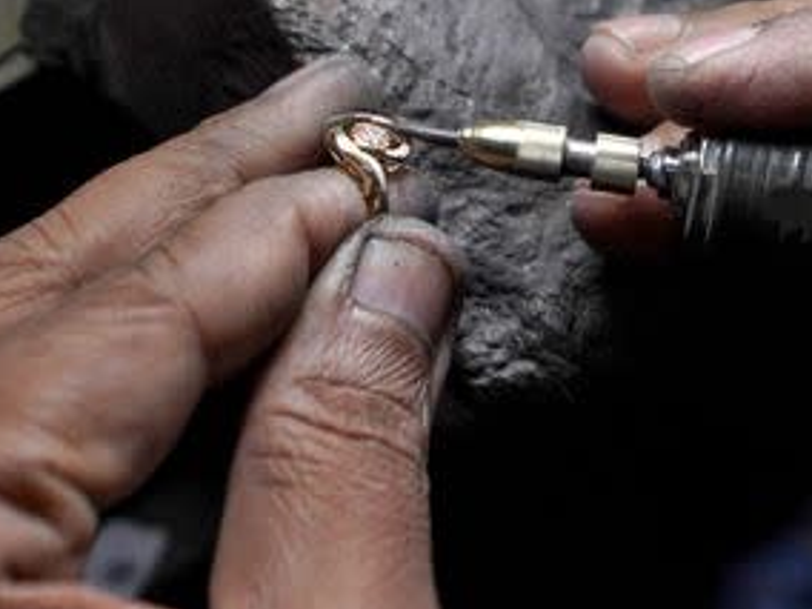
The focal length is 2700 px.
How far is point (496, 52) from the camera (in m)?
0.32
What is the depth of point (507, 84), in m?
0.32
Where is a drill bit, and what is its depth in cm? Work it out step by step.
Pixel: (521, 150)
Edges: (335, 121), (653, 167)
Apparent span = sqrt((653 - 335)**2 + (167 - 121)**2) = 321 px
Actual span ~ 3.4 cm
Distance from the camera = focal length * actual span / apparent span = 2700 * 3.4 / 321 = 28.6 cm
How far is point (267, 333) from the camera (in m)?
0.28
